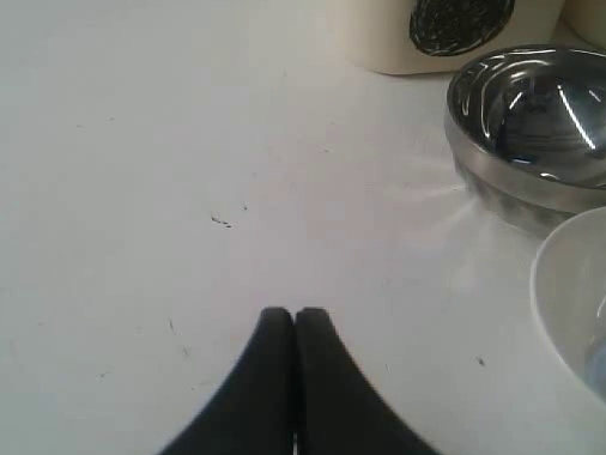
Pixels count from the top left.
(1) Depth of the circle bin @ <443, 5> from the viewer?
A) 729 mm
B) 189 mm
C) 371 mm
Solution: C)
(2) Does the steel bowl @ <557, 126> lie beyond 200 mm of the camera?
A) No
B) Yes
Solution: B)
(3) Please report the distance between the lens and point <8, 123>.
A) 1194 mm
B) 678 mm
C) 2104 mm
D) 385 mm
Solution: D)
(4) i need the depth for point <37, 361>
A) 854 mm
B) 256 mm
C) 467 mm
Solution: B)
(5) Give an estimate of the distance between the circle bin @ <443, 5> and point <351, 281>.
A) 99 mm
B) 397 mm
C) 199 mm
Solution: C)
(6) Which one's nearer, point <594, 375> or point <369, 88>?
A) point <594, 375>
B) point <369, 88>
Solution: A)
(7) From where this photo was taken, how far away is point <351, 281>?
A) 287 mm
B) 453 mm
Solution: A)
